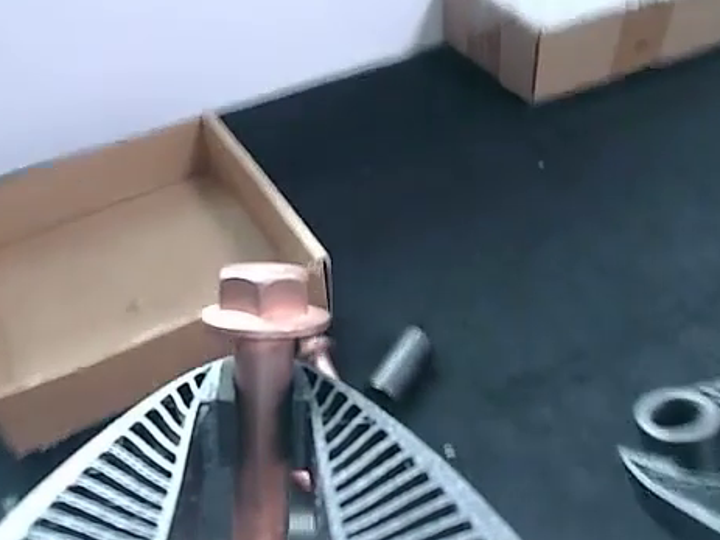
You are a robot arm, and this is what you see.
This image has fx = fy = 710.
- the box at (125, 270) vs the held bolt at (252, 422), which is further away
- The box
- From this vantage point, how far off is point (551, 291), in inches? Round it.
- 14 inches
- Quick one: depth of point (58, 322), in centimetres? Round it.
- 33 centimetres
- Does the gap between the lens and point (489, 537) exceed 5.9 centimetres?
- Yes
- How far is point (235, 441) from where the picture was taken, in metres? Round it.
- 0.11 metres
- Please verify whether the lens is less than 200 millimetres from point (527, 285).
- No
